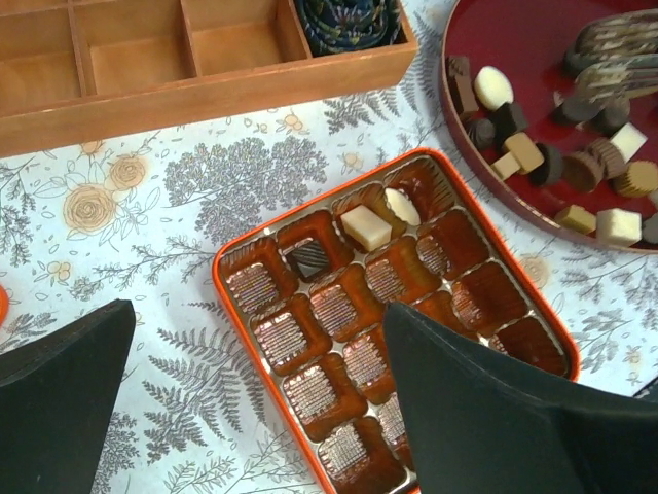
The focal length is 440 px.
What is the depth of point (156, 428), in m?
0.30
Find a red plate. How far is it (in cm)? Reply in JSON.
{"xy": [512, 35], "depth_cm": 41.2}
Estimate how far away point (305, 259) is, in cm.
32.0
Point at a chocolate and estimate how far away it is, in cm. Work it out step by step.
Location: (546, 175)
Endpoints: (543, 185), (552, 146)
Size in pixels = √((552 - 543)² + (185 - 146)²) = 40 px
Physical size ≈ 3.2 cm
Distance from the camera = focal length · physical size / size in pixels = 440 · 3.2 / 40 = 35.2 cm
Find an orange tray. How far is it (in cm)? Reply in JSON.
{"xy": [446, 270], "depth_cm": 32.8}
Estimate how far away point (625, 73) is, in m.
0.34
